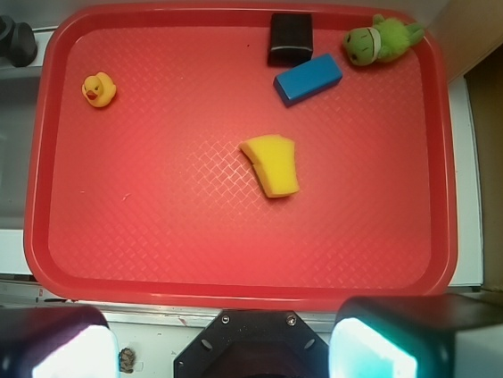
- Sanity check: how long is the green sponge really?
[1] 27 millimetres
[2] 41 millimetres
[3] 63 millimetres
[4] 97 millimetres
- 3
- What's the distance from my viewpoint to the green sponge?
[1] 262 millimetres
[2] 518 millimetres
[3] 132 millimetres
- 1
